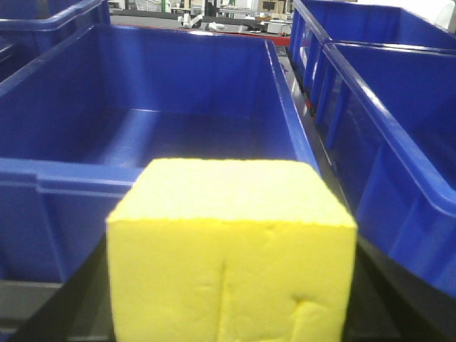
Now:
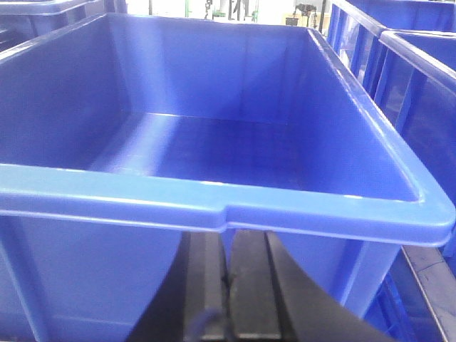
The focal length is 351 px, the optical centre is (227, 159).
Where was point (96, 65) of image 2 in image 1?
[87, 71]
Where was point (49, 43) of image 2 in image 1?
[52, 59]
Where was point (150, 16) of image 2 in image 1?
[132, 28]
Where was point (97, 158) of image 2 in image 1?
[91, 149]
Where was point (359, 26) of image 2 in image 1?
[312, 33]
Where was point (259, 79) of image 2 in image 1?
[226, 81]
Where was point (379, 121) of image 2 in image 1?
[294, 126]
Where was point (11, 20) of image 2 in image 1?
[16, 35]
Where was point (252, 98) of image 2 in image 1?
[221, 97]
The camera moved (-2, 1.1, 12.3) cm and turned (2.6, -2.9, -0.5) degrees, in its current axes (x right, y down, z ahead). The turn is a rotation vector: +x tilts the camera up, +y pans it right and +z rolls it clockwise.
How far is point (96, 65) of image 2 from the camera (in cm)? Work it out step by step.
Same point in image 1: (87, 71)
Lens distortion: small
With the camera's turn undone = (87, 71) rotated by (-2.6, 2.9, 0.5) degrees = (109, 88)
Parallax in y = 88 - 65 = 23 px
Pixels from centre = 88 - 159 = -71 px
Depth = (focal length × move down - pixels from centre × move ahead) / parallax = (351 × 1.1 - (-71) × 12.3) / 23 = (386.1 - (-873.3)) / 23 = 1259.4 / 23 = 54.8 cm
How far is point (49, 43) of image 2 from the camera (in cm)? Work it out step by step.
Same point in image 1: (52, 59)
Lens distortion: small
With the camera's turn undone = (52, 59) rotated by (-2.6, 2.9, 0.5) degrees = (76, 77)
Parallax in y = 77 - 43 = 34 px
Pixels from centre = 77 - 159 = -82 px
Depth = (focal length × move down - pixels from centre × move ahead) / parallax = (351 × 1.1 - (-82) × 12.3) / 34 = (386.1 - (-1008.6)) / 34 = 1394.7 / 34 = 41.0 cm
